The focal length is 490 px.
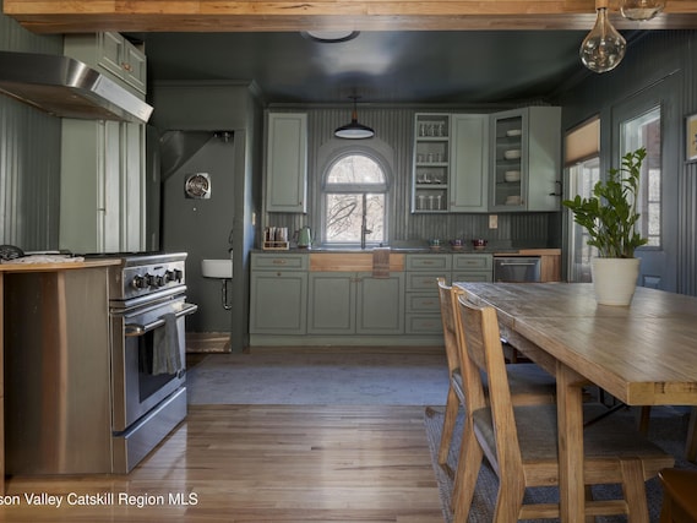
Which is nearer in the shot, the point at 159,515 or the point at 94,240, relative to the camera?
the point at 159,515

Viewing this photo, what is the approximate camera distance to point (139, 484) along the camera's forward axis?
206 centimetres

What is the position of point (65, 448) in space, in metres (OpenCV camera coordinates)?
(-1.20, 0.80, 2.11)

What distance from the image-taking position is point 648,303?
194 centimetres

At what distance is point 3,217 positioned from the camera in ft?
8.49

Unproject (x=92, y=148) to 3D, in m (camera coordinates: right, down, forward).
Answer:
(-1.60, -0.71, 3.10)

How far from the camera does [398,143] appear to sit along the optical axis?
18.1ft

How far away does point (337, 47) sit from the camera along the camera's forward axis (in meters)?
3.97

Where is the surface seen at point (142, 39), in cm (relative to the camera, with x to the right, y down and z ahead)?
(-156, -169, 376)

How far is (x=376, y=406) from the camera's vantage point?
3.04 m

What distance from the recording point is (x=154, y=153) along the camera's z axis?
4.69 metres

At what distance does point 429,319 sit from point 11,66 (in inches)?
151

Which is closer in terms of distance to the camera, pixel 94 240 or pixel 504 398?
pixel 504 398

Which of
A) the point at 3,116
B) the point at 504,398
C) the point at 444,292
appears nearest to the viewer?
the point at 504,398

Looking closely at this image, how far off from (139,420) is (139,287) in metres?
0.61

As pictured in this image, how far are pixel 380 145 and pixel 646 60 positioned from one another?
2.71 meters

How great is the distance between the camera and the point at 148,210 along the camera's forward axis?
15.5ft

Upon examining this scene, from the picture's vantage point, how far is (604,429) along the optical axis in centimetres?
133

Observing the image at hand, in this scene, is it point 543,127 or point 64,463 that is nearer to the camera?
point 64,463

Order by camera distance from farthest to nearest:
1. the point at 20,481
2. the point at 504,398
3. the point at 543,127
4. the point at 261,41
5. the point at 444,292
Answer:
1. the point at 543,127
2. the point at 261,41
3. the point at 20,481
4. the point at 444,292
5. the point at 504,398

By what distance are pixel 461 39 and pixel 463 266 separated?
2.11 meters

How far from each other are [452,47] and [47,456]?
3.80 m

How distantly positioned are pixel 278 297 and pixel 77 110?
8.29 ft
